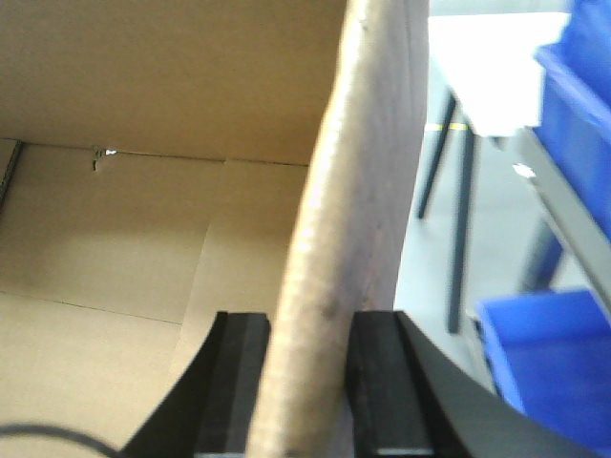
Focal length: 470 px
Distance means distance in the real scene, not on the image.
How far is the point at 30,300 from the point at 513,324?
883 millimeters.
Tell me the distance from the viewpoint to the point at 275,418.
74 millimeters.
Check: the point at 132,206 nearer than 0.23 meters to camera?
No.
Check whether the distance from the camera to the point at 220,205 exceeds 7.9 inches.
Yes.
